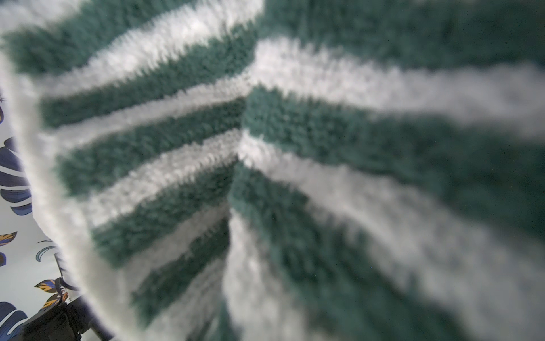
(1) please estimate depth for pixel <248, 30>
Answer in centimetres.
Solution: approximately 6.1 cm
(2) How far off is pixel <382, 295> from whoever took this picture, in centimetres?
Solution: approximately 6.3 cm
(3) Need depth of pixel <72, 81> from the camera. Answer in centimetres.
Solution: approximately 6.1 cm
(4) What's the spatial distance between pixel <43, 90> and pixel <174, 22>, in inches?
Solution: approximately 1.7 in
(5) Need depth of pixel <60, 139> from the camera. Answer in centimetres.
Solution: approximately 5.9 cm
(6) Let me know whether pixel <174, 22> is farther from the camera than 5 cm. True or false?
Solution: true
